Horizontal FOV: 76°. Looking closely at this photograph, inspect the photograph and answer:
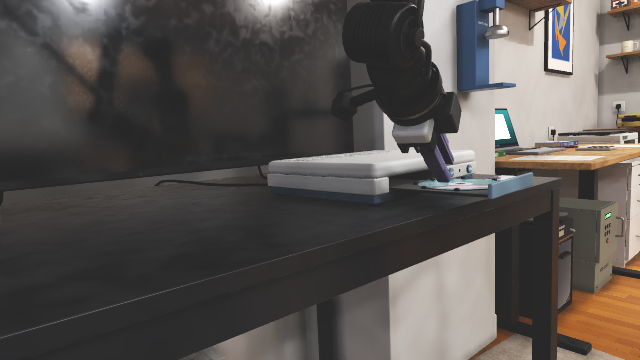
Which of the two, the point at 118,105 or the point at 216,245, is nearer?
the point at 216,245

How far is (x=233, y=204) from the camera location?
26.55 inches

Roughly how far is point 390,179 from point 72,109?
0.551 metres

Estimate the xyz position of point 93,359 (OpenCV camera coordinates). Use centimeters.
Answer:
(-15.3, 12.1, 27.7)

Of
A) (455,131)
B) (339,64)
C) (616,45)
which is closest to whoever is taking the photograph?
(455,131)

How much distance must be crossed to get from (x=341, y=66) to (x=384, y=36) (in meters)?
0.725

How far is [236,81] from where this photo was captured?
85.4 cm

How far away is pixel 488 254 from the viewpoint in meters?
1.602

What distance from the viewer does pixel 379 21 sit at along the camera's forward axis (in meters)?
0.343

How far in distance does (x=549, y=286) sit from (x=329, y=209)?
0.518 metres

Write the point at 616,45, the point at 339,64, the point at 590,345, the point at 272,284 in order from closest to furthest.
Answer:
the point at 272,284 → the point at 339,64 → the point at 590,345 → the point at 616,45

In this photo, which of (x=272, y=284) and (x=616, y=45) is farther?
(x=616, y=45)

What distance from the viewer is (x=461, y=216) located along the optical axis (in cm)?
56.8

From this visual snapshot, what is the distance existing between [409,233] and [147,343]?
0.307 meters

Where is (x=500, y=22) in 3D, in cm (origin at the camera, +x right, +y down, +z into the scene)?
(106.2, -92.7, 241.9)

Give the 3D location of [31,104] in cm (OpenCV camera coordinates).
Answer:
(-44.1, -11.5, 62.8)

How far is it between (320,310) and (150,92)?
0.918 meters

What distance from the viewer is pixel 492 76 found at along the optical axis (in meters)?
1.548

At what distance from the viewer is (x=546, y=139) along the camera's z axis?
295.5 cm

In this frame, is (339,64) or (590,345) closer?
(339,64)

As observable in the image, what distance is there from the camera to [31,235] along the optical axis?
511mm

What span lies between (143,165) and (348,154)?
0.383 metres

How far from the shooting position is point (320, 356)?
55.06 inches
